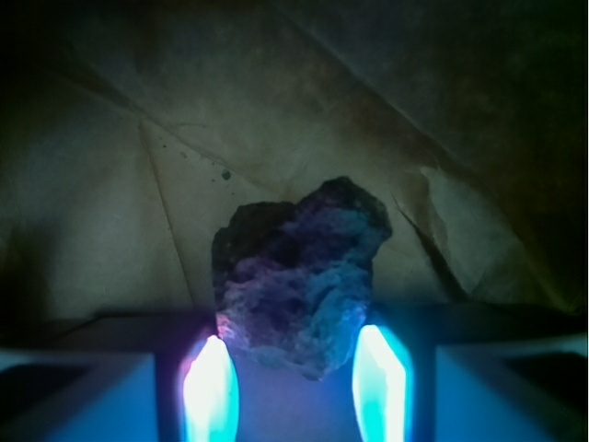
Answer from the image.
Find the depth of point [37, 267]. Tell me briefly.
56 mm from the camera.

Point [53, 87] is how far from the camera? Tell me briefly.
It's 62 mm away.

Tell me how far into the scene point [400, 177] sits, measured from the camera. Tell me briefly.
Maybe 74 mm.

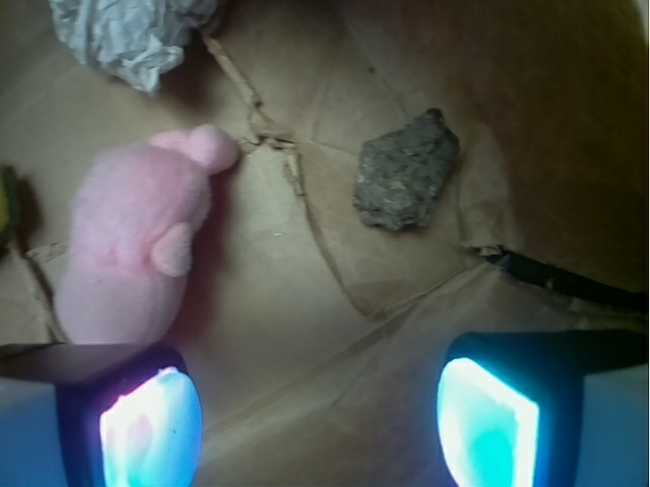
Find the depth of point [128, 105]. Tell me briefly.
128 mm from the camera.

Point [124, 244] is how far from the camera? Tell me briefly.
It's 89 mm away.

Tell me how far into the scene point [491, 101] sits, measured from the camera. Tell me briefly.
Maybe 118 mm.

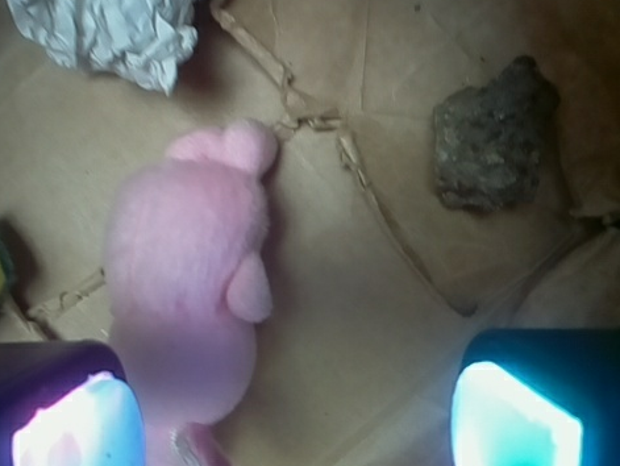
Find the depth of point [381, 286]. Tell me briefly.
138 mm from the camera.

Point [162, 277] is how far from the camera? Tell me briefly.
It's 93 mm away.

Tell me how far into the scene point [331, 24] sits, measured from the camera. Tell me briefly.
Maybe 131 mm.

